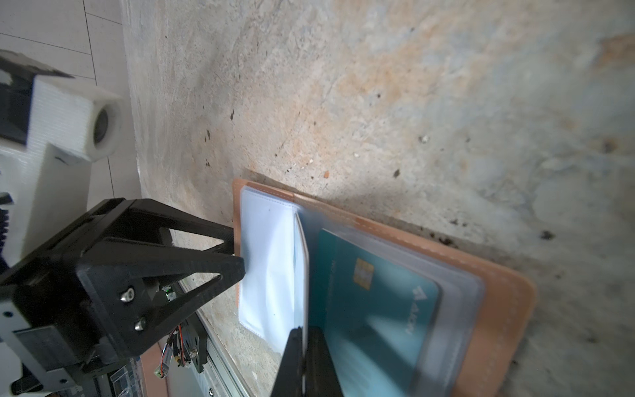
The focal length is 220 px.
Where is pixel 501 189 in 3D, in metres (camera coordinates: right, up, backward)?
(0.058, 0.007, -0.066)

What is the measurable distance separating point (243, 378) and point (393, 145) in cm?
25.0

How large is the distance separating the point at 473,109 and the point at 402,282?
5.7 cm

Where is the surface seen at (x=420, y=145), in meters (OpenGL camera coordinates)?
(0.041, 0.023, -0.080)

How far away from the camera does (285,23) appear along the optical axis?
0.12 meters

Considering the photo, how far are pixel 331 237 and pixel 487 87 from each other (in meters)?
0.07

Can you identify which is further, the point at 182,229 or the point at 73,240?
the point at 182,229

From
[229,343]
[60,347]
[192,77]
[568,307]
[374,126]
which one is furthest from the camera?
[229,343]

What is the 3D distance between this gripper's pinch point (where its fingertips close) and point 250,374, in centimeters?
16.1

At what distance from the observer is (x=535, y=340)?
2.56 inches

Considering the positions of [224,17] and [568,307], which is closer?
[568,307]

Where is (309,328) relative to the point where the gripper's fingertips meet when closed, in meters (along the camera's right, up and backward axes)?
(0.002, 0.007, 0.003)

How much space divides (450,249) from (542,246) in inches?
0.85

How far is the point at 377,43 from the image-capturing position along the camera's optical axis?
8.5 cm

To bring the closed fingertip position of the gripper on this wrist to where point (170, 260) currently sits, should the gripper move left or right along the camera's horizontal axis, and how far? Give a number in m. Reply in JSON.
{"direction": "left", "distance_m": 0.079}

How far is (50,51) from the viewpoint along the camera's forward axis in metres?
0.39

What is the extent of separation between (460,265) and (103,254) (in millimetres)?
167

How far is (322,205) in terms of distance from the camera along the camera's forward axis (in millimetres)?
112

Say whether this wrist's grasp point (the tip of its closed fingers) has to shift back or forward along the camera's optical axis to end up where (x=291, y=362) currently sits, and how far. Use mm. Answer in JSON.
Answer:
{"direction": "back", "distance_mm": 23}

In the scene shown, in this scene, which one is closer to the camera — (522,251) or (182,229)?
(522,251)

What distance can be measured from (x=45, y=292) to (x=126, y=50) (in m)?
0.45

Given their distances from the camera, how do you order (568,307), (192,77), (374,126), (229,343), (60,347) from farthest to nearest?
1. (229,343)
2. (192,77)
3. (60,347)
4. (374,126)
5. (568,307)

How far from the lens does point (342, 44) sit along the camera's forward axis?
0.10 meters

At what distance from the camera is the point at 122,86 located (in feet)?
1.50

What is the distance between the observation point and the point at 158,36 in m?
0.26

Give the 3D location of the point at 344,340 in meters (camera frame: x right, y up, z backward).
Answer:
(0.017, -0.053, -0.101)

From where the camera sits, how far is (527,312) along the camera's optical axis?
0.06 m
